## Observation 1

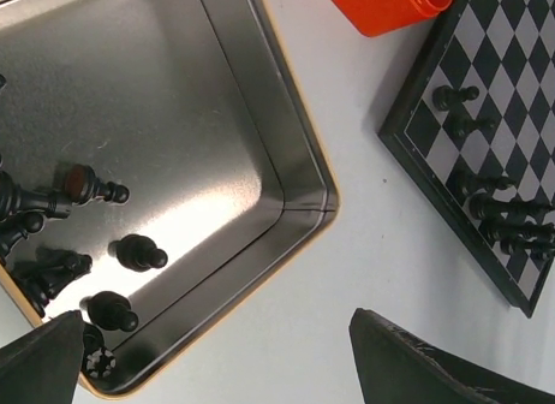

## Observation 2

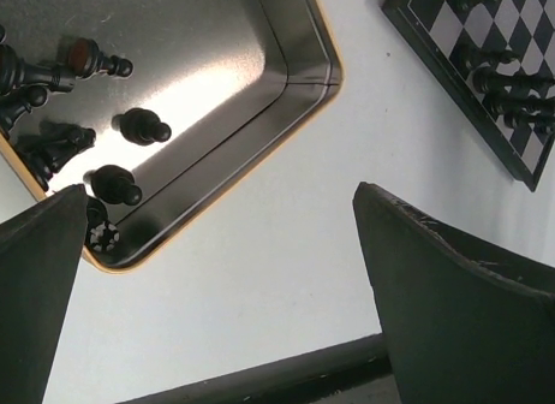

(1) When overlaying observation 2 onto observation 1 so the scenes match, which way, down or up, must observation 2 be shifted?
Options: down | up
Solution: down
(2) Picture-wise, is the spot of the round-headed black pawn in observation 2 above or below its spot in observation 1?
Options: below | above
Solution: above
